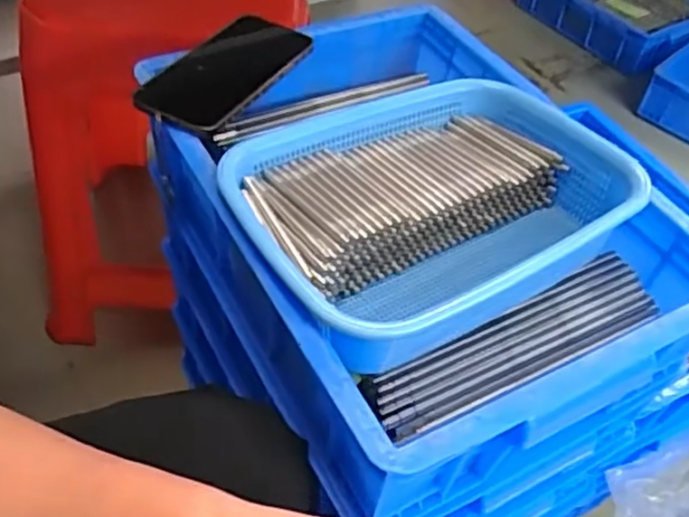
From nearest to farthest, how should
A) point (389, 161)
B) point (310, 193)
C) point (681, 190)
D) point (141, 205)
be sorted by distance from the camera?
point (310, 193) < point (389, 161) < point (681, 190) < point (141, 205)

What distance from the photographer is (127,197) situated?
1.271 metres

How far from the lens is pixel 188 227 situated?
1.863 ft

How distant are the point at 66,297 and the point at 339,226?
57.9cm

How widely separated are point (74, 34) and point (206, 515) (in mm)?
536

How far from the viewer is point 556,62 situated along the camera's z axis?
1.666m

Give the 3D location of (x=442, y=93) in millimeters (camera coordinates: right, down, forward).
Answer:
(85, -142, 593)

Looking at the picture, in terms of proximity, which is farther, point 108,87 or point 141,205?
point 141,205

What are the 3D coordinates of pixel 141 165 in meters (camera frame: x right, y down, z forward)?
(-0.362, -0.165, 1.224)

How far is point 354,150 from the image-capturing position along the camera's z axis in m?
0.549

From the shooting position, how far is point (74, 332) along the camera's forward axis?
944mm

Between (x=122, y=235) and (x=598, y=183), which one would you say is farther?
(x=122, y=235)

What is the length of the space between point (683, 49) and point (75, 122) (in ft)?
4.382

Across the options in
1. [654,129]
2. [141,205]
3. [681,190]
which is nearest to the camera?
[681,190]

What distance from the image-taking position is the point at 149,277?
0.887 meters

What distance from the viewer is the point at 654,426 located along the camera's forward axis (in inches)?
28.60

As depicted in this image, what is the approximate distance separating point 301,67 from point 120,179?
2.331 ft

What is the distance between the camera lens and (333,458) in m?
0.443

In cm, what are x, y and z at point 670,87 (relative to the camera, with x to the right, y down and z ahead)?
(69.3, -36.4, 146.1)

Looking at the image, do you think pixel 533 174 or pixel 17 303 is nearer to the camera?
pixel 533 174

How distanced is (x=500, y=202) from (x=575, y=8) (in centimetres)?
134.5

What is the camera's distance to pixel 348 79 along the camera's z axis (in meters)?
0.681

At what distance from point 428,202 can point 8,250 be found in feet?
2.737
